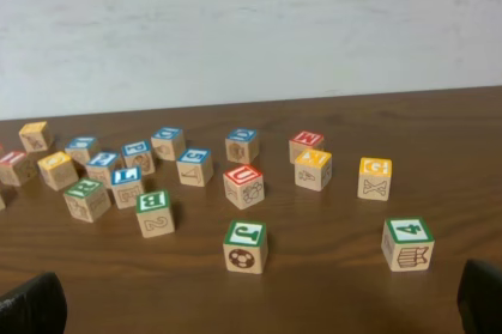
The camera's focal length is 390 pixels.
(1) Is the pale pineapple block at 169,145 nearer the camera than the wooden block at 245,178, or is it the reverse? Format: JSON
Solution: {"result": "wooden block"}
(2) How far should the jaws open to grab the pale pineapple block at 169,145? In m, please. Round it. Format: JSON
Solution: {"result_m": 0.04}
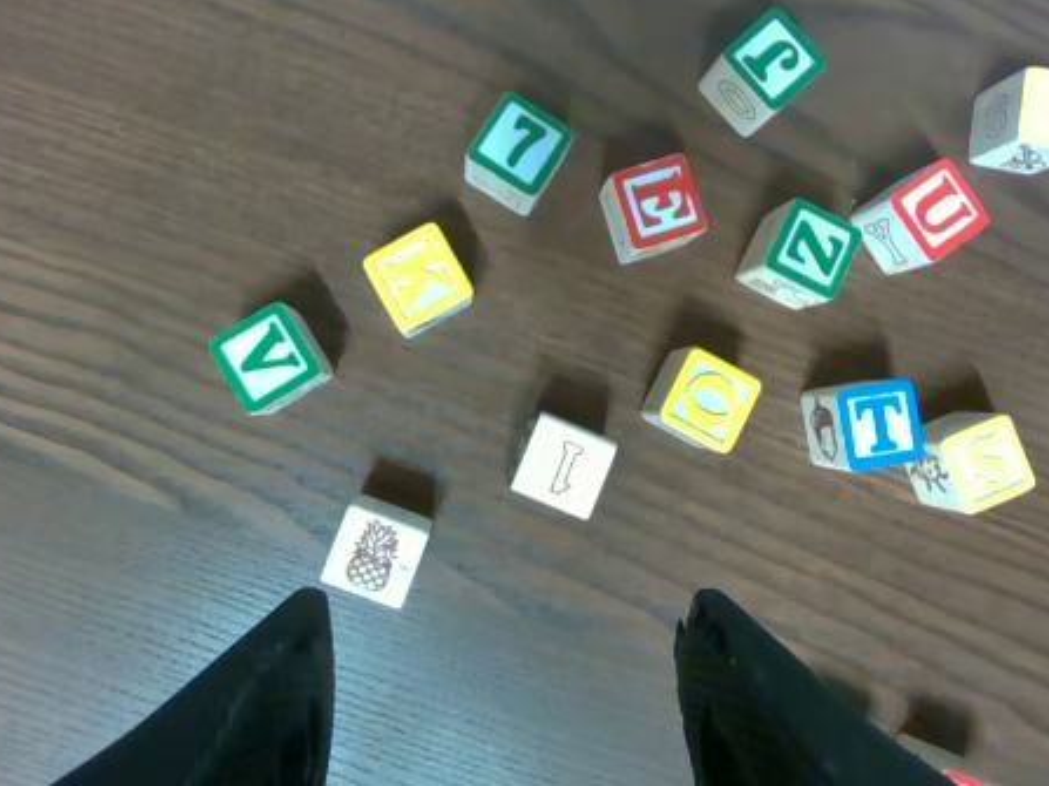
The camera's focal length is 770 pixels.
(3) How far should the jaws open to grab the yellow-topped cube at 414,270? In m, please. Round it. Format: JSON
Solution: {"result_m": 0.03}
